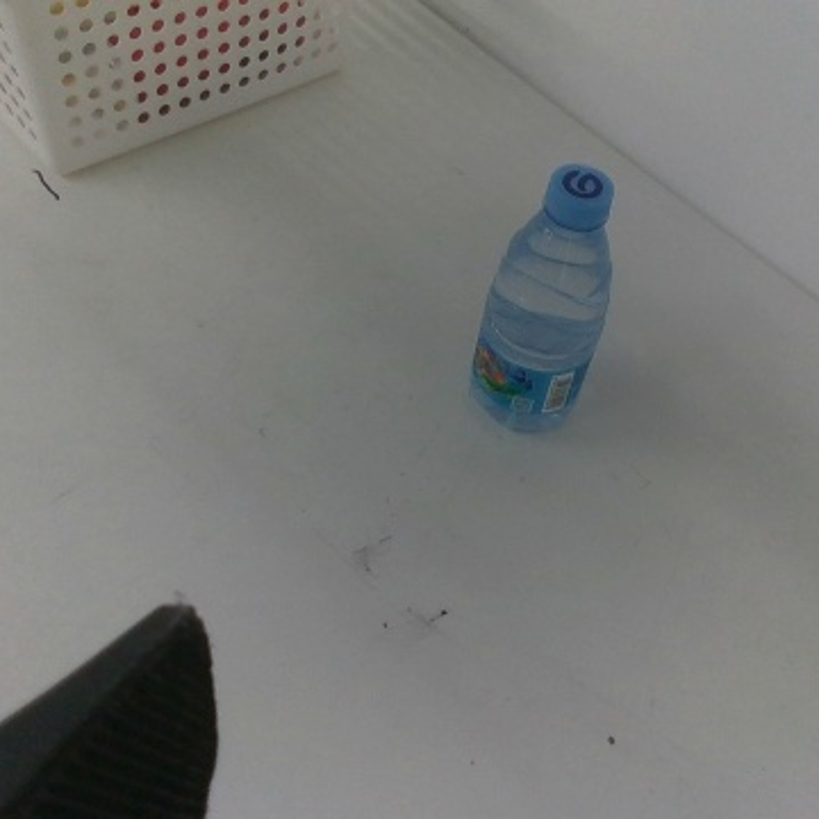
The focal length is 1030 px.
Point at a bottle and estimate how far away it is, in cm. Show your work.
Pixel: (547, 303)
Edges: (493, 279), (603, 315)
Span in pixels = √((603 − 493)² + (315 − 279)²) = 116 px
Real span ≈ 5.9 cm
Distance from the camera = focal length × real span ÷ span in pixels = 1030 × 5.9 ÷ 116 = 52.4 cm
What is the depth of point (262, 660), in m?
0.491
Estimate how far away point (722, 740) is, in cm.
50.3
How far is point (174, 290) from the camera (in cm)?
62.1
